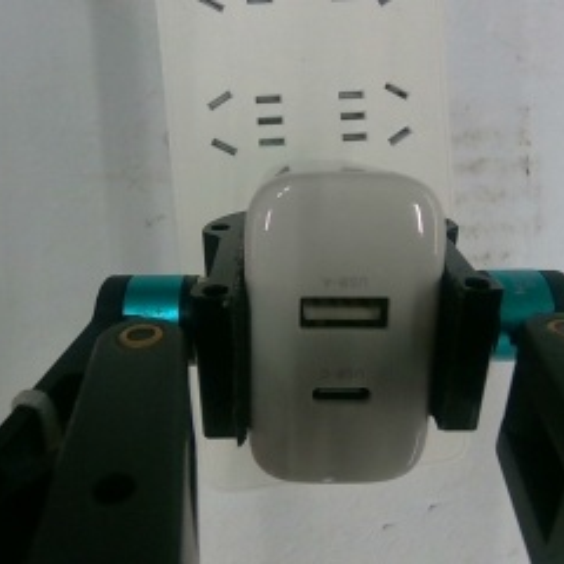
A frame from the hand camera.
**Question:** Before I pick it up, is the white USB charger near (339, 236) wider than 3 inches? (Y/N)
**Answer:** N

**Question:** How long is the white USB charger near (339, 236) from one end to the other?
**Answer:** 2.3 inches

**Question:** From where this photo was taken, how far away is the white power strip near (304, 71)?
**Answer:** 6.0 inches

